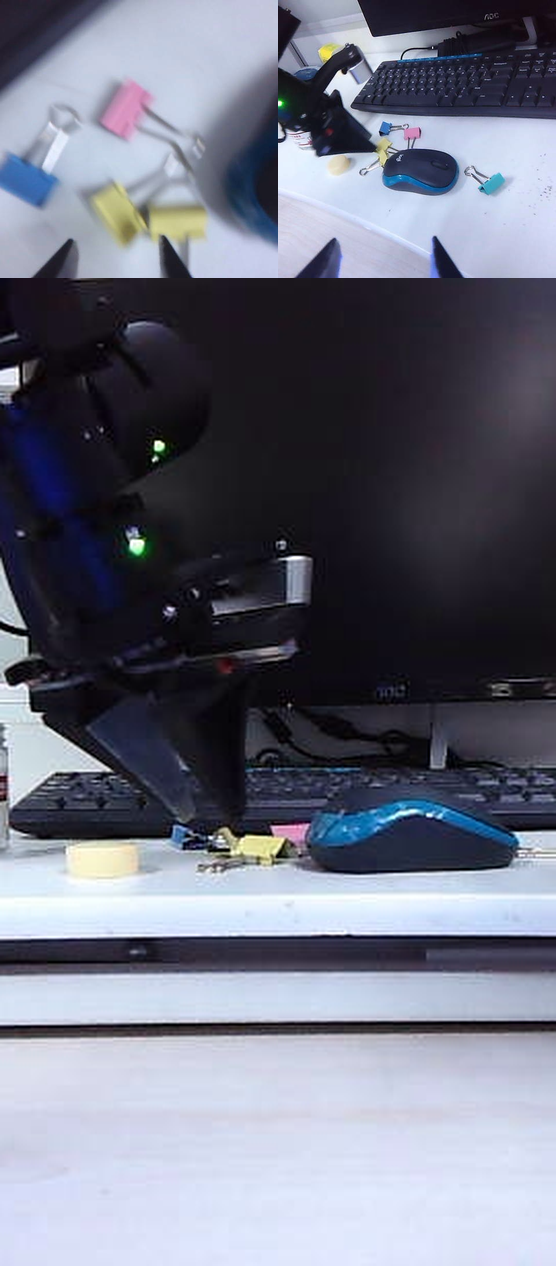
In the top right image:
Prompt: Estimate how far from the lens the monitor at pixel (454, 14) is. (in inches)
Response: 17.9 inches

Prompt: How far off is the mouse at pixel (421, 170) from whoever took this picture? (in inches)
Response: 12.0 inches

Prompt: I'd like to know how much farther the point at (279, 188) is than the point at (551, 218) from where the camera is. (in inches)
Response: 6.6 inches

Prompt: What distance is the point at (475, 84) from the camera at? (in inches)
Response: 16.2 inches

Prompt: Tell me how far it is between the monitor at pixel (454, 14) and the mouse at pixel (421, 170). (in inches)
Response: 11.7 inches

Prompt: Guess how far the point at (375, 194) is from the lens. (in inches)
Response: 13.6 inches

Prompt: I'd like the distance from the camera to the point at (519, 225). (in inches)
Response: 10.1 inches

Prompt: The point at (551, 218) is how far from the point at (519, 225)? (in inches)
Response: 1.2 inches

